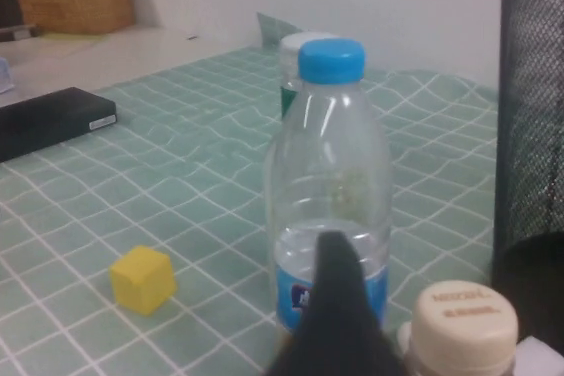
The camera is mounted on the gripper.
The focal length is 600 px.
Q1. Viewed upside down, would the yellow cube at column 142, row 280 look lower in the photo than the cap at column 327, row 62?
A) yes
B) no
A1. B) no

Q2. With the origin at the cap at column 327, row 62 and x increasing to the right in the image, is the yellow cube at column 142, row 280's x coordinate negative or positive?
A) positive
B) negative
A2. B) negative

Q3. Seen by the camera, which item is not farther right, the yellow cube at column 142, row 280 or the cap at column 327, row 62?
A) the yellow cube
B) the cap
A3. A) the yellow cube

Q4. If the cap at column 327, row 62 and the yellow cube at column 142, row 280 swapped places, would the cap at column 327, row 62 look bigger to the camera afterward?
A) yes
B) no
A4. B) no

